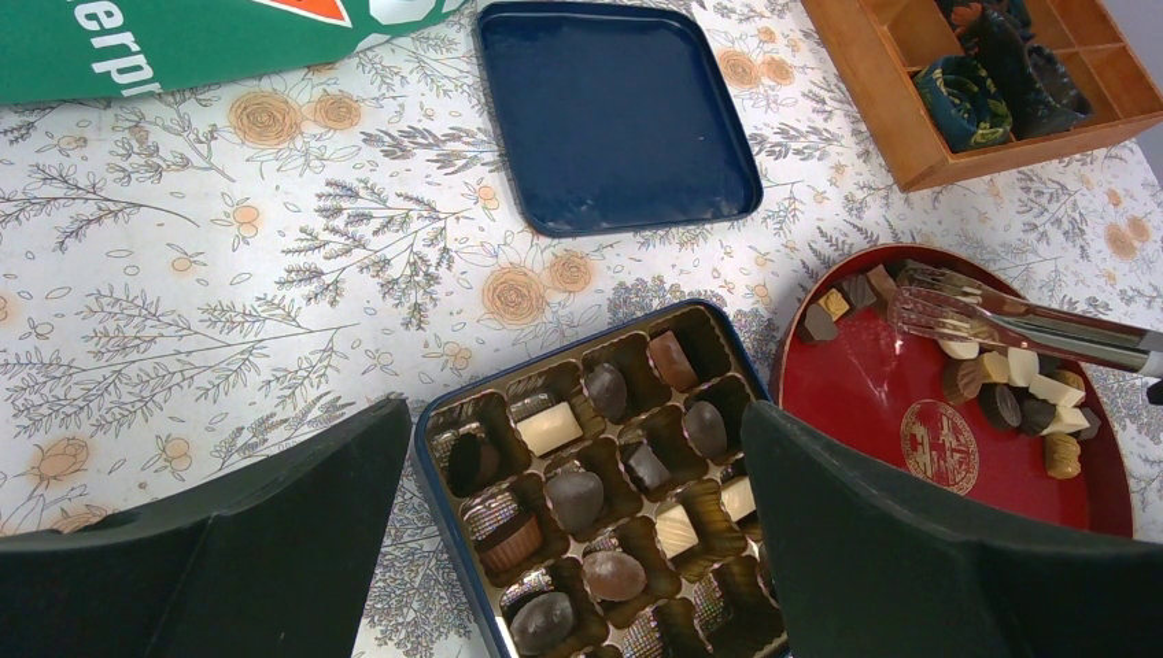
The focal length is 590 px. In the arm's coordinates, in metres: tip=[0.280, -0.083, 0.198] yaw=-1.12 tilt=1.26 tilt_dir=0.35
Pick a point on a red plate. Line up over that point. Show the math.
Red plate: pixel (857, 384)
Where the gripper would land: (488, 482)
Error right in the image: about 0.261 m
Error up in the image: about 0.083 m
Image right, in the arm's axes = (cos(yaw), sin(yaw)) = (cos(-1.12), sin(-1.12)) = (0.436, -0.900)
Image up, in the arm's axes = (-sin(yaw), cos(yaw)) = (0.900, 0.436)
Move = error right * image right + error up * image up = 0.261 * (0.436, -0.900) + 0.083 * (0.900, 0.436) = (0.188, -0.199) m
Target = tip + move = (0.280, -0.083) + (0.188, -0.199) = (0.468, -0.282) m
Length of the move = sqrt(0.188^2 + (-0.199)^2) = 0.274 m
Lined up already (within 0.02 m)? 0.274 >= 0.02, so no
